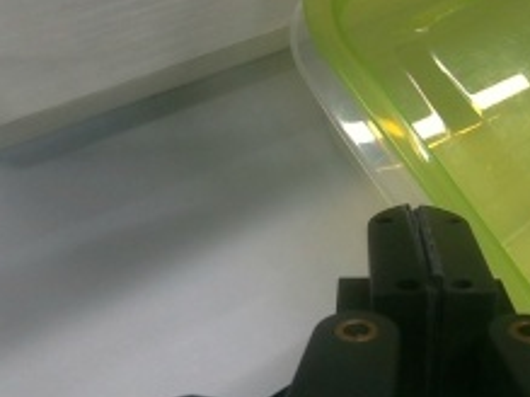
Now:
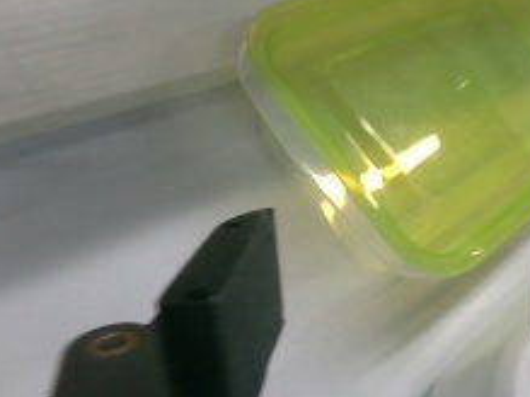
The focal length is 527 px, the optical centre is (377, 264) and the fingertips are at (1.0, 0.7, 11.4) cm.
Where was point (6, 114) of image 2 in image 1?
[65, 89]
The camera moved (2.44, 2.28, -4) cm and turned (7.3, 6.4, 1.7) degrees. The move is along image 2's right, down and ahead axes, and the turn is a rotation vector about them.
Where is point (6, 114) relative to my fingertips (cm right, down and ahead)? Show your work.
Same point in image 1: (65, 89)
Lens distortion: small
Without the rotation = (65, 89) rotated by (-7.3, -6.4, -1.7) degrees = (-12, 161)
Disparity in y = 161 - 114 = 47 px
Pixels from centre = 161 - 264 = -103 px
Depth = (focal length × move down - pixels from centre × move ahead) / disparity = (527 × 2.28 - (-103) × (-4)) / 47 = (1201.56 - 412) / 47 = 789.56 / 47 = 16.8 cm
Right of the camera ≈ -12.0 cm
Down from the camera ≈ -4.8 cm
Offset = (right, down, depth) - fingertips = (-12.0, -4.8, 16.8) - (1.0, 0.7, 11.4) = (-13.0, -5.5, 5.4) cm
Would the fingertips close on that exact spot? no
